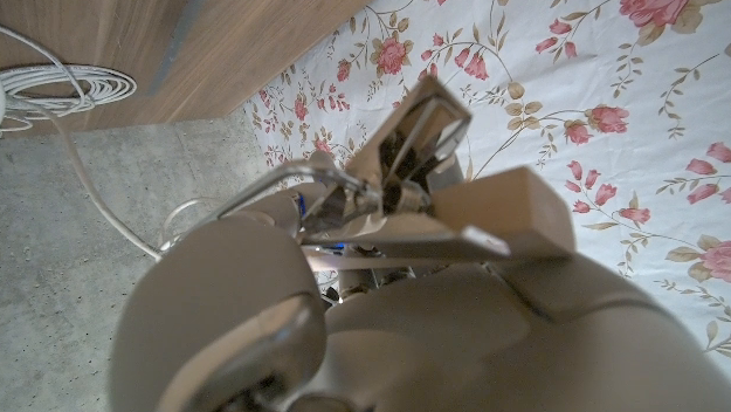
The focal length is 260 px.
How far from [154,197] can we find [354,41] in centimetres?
65.4

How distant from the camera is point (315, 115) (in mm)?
668

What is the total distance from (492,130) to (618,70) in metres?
0.145

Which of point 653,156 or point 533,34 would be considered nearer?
point 653,156

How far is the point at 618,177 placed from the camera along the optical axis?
33.6 cm

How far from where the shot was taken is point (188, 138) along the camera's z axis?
78.8 centimetres

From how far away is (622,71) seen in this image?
309 mm

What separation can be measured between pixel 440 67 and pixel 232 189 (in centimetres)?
73.7

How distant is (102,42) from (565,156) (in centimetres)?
64.9

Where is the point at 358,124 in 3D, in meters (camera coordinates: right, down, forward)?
(-0.016, -0.168, 0.589)

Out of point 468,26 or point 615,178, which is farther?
point 468,26

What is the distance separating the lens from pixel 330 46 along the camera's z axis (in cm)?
57.0

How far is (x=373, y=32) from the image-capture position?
0.496m

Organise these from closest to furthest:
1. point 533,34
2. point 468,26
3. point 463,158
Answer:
point 533,34
point 468,26
point 463,158

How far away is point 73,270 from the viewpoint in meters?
0.587

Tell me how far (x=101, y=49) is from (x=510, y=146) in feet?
1.986

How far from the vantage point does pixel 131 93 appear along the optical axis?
1.640ft

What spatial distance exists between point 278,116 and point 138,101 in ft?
1.030

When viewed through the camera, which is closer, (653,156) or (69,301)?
(653,156)

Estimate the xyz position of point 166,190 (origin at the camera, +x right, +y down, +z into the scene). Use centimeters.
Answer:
(-56.5, -4.1, 73.5)

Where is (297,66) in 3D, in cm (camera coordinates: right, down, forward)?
(-16.8, -31.7, 65.0)

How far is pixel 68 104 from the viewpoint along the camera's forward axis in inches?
17.76

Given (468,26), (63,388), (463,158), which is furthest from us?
(63,388)
